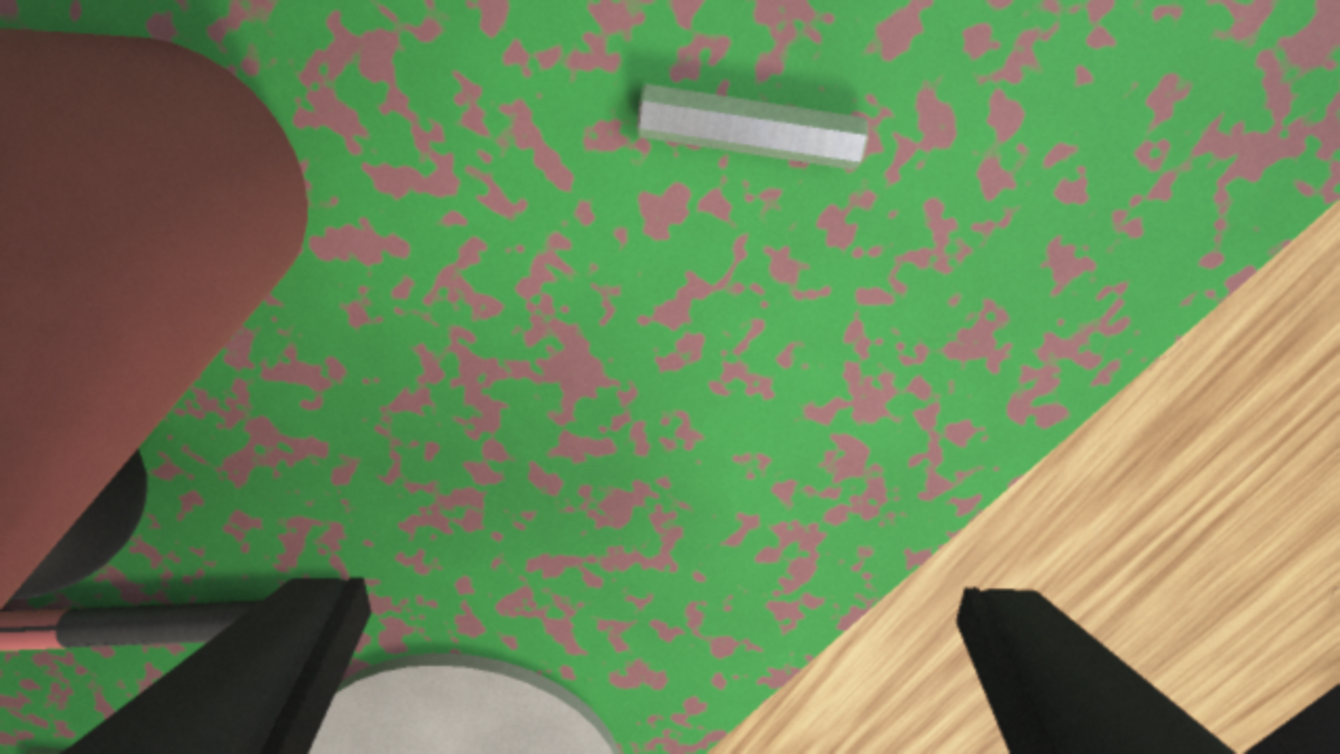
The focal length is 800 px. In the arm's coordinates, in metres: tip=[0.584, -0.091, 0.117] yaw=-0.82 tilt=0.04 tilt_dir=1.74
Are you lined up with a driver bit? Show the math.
Driver bit: pixel (752, 126)
Going straight down, the gripper lands at: (682, 321)
Error right in the picture ~ 0.011 m
Error up in the picture ~ 0.038 m
Picture right, in the arm's axes = (cos(yaw), sin(yaw)) = (cos(-0.82), sin(-0.82)) = (0.682, -0.731)
Picture up, in the arm's axes = (-sin(yaw), cos(yaw)) = (0.731, 0.682)
Move = error right * picture right + error up * picture up = 0.011 * (0.682, -0.731) + 0.038 * (0.731, 0.682) = (0.035, 0.018) m
New position = tip + move = (0.584, -0.091) + (0.035, 0.018) = (0.619, -0.073) m
Distance to move = sqrt(0.035**2 + 0.018**2) = 0.039 m
Lined up (within 0.02 m)? 0.039 >= 0.02, so no
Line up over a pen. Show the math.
Pen: pixel (118, 625)
Going straight down, the gripper lands at: (682, 321)
Error right in the picture ~ -0.130 m
Error up in the picture ~ -0.080 m
Picture right, in the arm's axes = (cos(yaw), sin(yaw)) = (cos(-0.82), sin(-0.82)) = (0.682, -0.731)
Picture up, in the arm's axes = (-sin(yaw), cos(yaw)) = (0.731, 0.682)
Move = error right * picture right + error up * picture up = -0.130 * (0.682, -0.731) + (-0.080) * (0.731, 0.682) = (-0.147, 0.040) m
New position = tip + move = (0.584, -0.091) + (-0.147, 0.040) = (0.437, -0.051) m
Distance to move = sqrt((-0.147)**2 + 0.040**2) = 0.152 m
Lined up before moving (within 0.02 m)? 0.152 >= 0.02, so no
